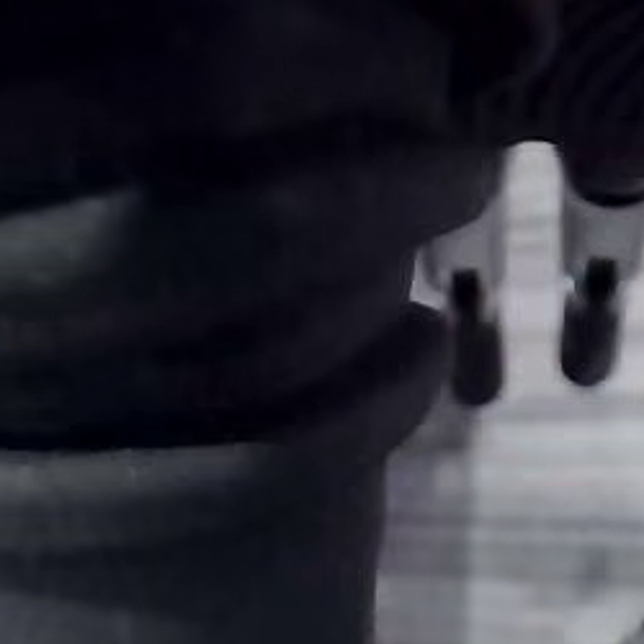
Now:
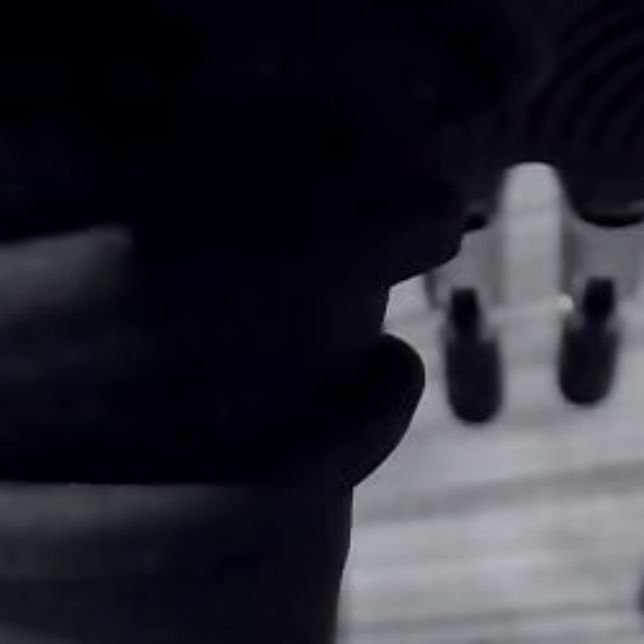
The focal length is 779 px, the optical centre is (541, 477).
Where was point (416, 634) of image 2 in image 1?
[537, 531]
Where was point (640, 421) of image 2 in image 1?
out of view
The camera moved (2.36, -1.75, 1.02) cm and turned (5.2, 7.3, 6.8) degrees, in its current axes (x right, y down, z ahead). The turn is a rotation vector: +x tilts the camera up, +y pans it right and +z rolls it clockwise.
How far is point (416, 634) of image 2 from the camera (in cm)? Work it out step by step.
Match in image 1: (537, 531)
Lens distortion: small
Without the rotation = (537, 531) rotated by (-5.2, -7.3, -6.8) degrees = (448, 609)
Parallax in x = 448 − 416 = 32 px
Pixels from centre = 448 − 541 = -93 px
Depth = (focal length × move right − pixels from centre × move ahead) ÷ parallax = (779 × 2.36 − (-93) × 1.02) ÷ 32 = (1838.44 − (-94.86)) ÷ 32 = 1933.3 ÷ 32 = 60.4 cm
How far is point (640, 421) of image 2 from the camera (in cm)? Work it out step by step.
Match in image 1: out of view, so can't triangulate
Depth ≈ 57.4 cm
